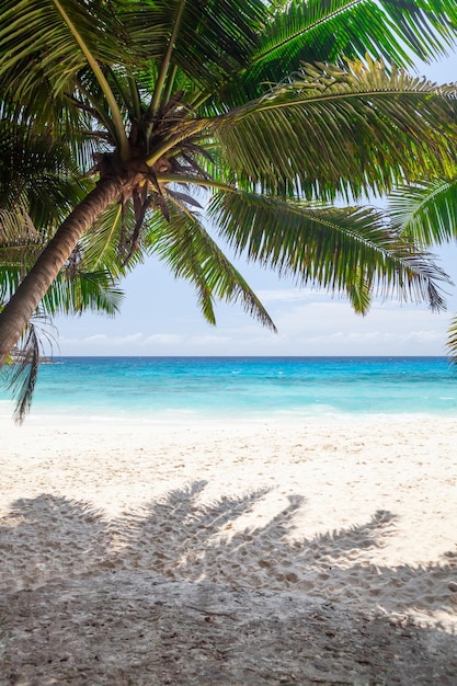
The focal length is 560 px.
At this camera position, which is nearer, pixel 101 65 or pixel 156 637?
pixel 156 637

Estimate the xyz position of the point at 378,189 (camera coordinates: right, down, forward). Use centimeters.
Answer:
(118, -121, 441)

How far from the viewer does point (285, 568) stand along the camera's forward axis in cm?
456

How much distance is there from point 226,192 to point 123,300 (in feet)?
12.8

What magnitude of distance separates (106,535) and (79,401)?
22.2 metres

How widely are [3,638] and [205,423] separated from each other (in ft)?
53.1

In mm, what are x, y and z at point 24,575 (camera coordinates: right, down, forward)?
(-1556, 1778, 4285)

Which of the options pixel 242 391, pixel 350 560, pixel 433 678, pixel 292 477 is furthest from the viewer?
pixel 242 391

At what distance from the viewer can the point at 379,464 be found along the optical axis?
8.70m

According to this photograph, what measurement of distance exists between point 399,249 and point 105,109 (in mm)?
2812

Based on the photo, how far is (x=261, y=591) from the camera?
409 cm

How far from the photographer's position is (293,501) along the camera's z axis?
21.1ft

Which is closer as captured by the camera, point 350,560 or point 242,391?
point 350,560

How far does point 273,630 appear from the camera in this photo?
323 cm

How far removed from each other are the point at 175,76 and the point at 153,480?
5003mm

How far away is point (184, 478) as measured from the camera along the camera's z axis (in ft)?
25.4

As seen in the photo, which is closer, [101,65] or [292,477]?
[101,65]

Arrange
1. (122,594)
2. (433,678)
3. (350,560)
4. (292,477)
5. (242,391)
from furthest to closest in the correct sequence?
(242,391) → (292,477) → (350,560) → (122,594) → (433,678)

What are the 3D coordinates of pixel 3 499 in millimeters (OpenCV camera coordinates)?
(-2603, 1810, 6504)

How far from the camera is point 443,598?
381cm

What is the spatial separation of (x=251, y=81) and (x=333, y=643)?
4269 mm

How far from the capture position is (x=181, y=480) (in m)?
7.60

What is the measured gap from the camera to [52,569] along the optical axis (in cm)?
445
